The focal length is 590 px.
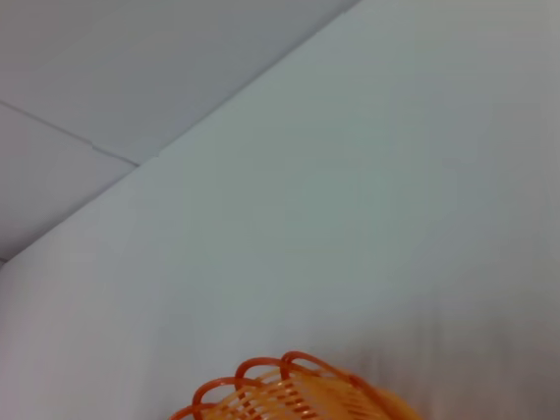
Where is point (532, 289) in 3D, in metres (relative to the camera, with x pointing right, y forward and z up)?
(0.098, 0.231, -0.031)

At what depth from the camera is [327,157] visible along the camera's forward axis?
0.366 meters

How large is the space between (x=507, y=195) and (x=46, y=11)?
13.41 inches

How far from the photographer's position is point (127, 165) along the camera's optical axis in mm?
610

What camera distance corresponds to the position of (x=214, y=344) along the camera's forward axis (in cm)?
38.6

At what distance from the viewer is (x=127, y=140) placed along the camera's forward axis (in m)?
0.571

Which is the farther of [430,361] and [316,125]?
[316,125]

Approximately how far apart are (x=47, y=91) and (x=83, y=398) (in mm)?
261

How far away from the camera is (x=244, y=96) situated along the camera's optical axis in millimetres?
485

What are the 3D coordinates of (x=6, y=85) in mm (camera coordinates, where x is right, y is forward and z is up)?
(-230, 508, 105)

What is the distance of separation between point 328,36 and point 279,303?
0.628ft

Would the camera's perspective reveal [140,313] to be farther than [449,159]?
Yes

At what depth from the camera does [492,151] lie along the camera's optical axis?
0.270 metres

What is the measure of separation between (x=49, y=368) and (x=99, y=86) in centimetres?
28.4

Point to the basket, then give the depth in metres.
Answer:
(291,404), 0.249 metres

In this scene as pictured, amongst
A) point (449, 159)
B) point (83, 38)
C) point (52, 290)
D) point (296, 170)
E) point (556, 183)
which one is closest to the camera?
point (556, 183)

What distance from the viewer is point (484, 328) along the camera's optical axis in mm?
241

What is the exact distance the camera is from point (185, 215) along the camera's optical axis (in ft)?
1.602
